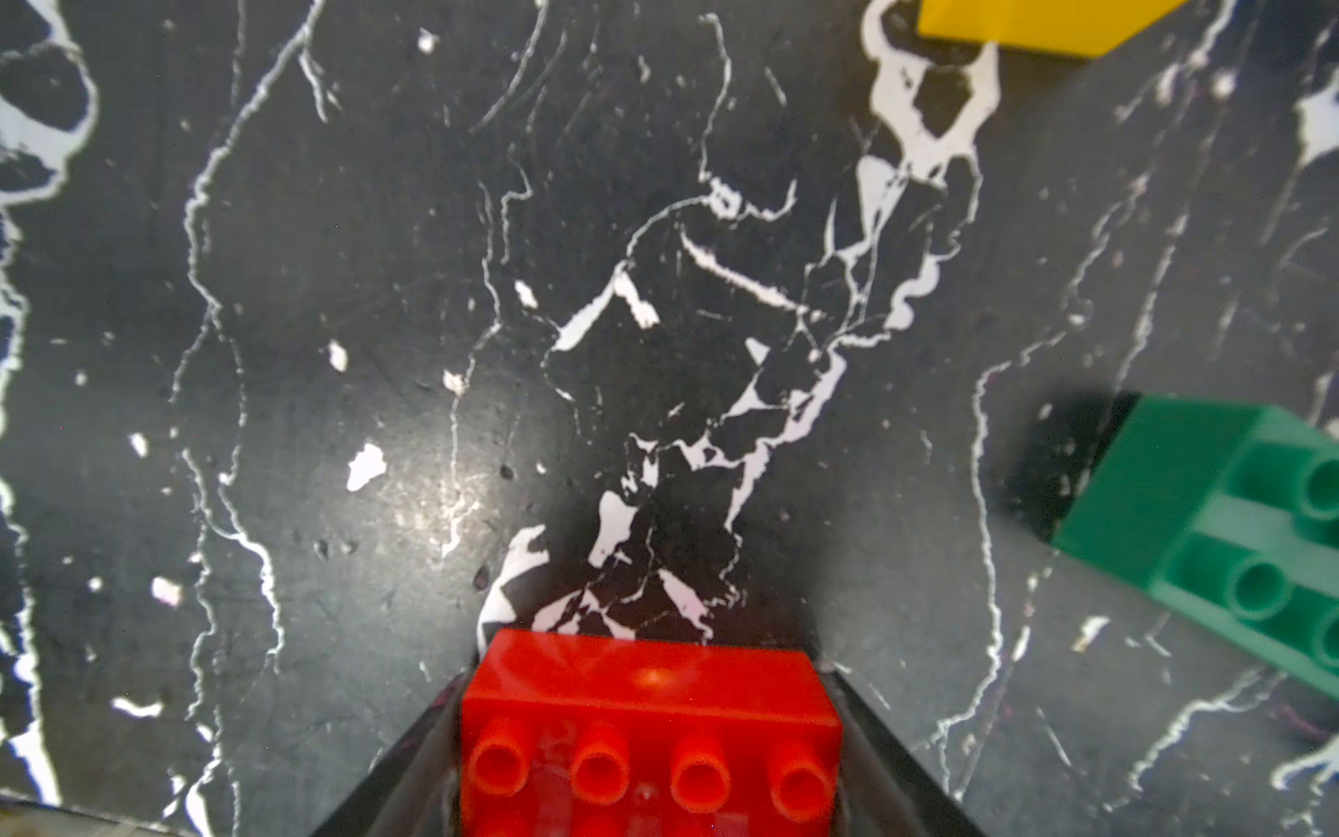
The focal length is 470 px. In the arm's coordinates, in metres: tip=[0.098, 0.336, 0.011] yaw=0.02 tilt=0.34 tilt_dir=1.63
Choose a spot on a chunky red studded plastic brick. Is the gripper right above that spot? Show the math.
Chunky red studded plastic brick: pixel (616, 739)
Spot straight below the gripper: (654, 690)
Offset right in the image ≈ -0.006 m
Offset up in the image ≈ 0.007 m (measured in the arm's xy plane; from this camera angle, the point appears below the landing spot)
Image right, in the arm's axes = (cos(yaw), sin(yaw)) = (cos(0.02), sin(0.02)) = (1.000, 0.020)
Image up, in the arm's axes = (-sin(yaw), cos(yaw)) = (-0.020, 1.000)
Move = offset right × image right + offset up × image up = -0.006 × (1.000, 0.020) + 0.007 × (-0.020, 1.000) = (-0.006, 0.007) m
New position = tip + move = (0.098, 0.336) + (-0.006, 0.007) = (0.092, 0.343) m
Distance to move = √((-0.006)² + 0.007²) = 0.009 m
Lined up (within 0.02 m)? 0.009 < 0.02, so yes
